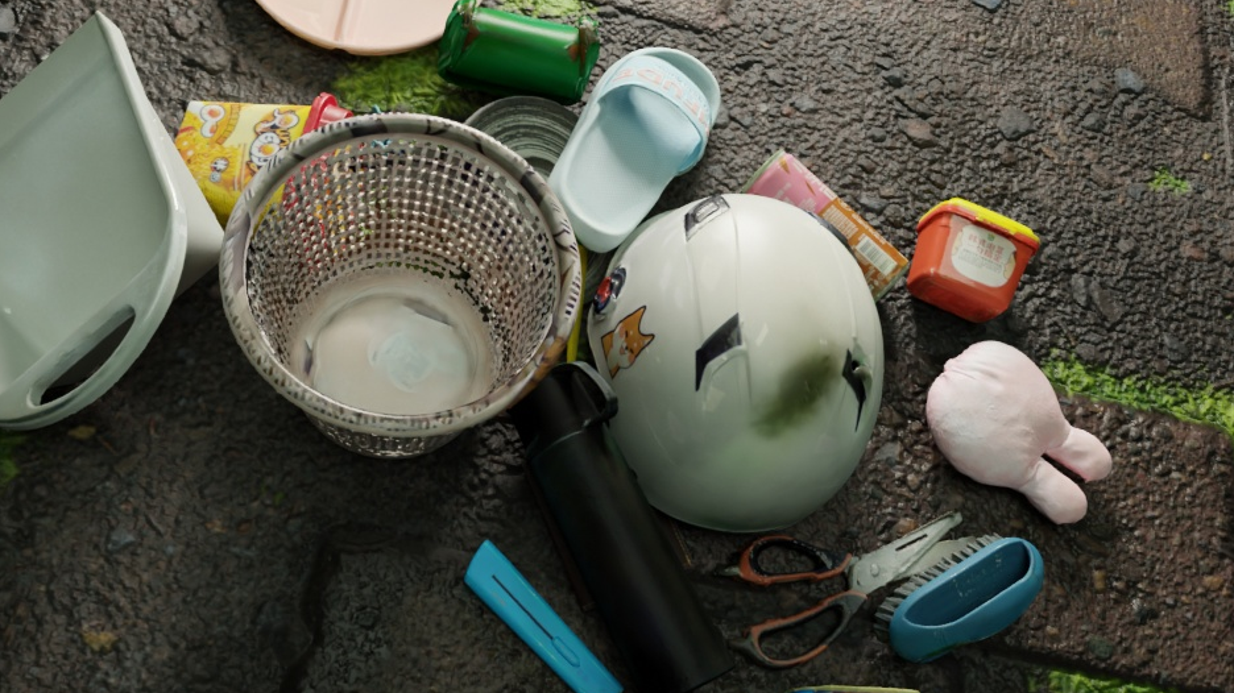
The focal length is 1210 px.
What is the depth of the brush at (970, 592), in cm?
90.5
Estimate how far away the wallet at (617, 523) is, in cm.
90.9
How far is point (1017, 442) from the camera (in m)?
0.958
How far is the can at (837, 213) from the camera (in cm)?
102.4
